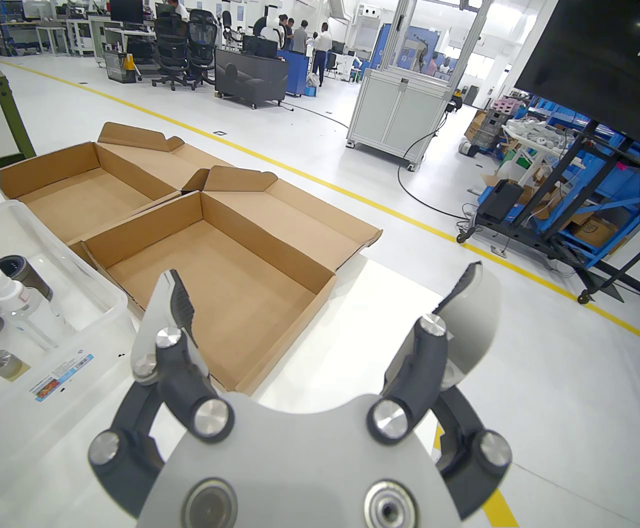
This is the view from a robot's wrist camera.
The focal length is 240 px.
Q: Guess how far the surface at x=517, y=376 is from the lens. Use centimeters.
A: 104.0
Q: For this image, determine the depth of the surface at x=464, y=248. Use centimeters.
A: 171.0
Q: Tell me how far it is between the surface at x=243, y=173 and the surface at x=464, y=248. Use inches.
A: 68.0
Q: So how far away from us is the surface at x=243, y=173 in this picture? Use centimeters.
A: 54.7
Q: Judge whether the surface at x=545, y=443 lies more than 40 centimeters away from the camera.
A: Yes.
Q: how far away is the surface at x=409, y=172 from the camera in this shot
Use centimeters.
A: 258.1
